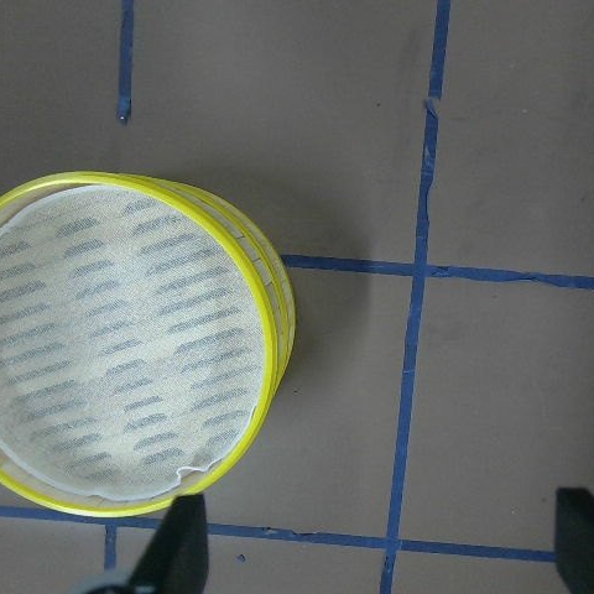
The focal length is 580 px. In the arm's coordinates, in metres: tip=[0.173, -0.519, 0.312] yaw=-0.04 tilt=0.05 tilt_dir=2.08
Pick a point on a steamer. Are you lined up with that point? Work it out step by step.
Steamer: at (279, 323)
Where the gripper would land: (359, 340)
Error right in the image ≈ -0.054 m
Error up in the image ≈ 0.026 m
Image right, in the arm's axes = (cos(yaw), sin(yaw)) = (cos(-0.04), sin(-0.04)) = (0.999, -0.040)
Image up, in the arm's axes = (-sin(yaw), cos(yaw)) = (0.040, 0.999)
Move = error right × image right + error up × image up = -0.054 × (0.999, -0.040) + 0.026 × (0.040, 0.999) = (-0.053, 0.028) m
Target = tip + move = (0.173, -0.519) + (-0.053, 0.028) = (0.120, -0.491) m
Distance to move = √((-0.053)² + 0.028²) = 0.060 m
Lined up (within 0.02 m)? 0.060 ≥ 0.02, so no
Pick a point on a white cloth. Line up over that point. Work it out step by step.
White cloth: at (73, 370)
Where the gripper would land: (359, 340)
Error right in the image ≈ -0.197 m
Error up in the image ≈ -0.005 m
Image right, in the arm's axes = (cos(yaw), sin(yaw)) = (cos(-0.04), sin(-0.04)) = (0.999, -0.040)
Image up, in the arm's axes = (-sin(yaw), cos(yaw)) = (0.040, 0.999)
Move = error right × image right + error up × image up = -0.197 × (0.999, -0.040) + (-0.005) × (0.040, 0.999) = (-0.197, 0.003) m
Target = tip + move = (0.173, -0.519) + (-0.197, 0.003) = (-0.024, -0.516) m
Distance to move = √((-0.197)² + 0.003²) = 0.197 m
Already lined up (within 0.02 m)? 0.197 ≥ 0.02, so no
